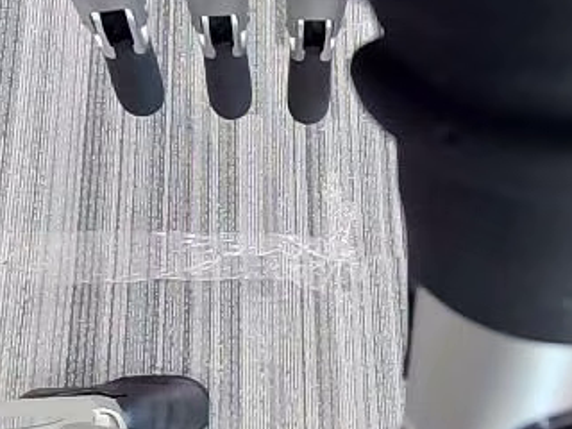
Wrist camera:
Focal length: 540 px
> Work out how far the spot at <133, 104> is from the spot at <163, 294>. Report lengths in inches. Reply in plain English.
That's roughly 17.1 inches.
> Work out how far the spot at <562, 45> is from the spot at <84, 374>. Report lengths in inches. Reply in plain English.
That's roughly 23.1 inches.
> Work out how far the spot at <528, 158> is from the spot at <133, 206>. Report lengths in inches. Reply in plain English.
That's roughly 23.3 inches.
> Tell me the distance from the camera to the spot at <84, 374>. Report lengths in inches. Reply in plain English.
Approximately 22.0 inches.
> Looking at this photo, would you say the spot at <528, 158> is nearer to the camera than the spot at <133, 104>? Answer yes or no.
yes
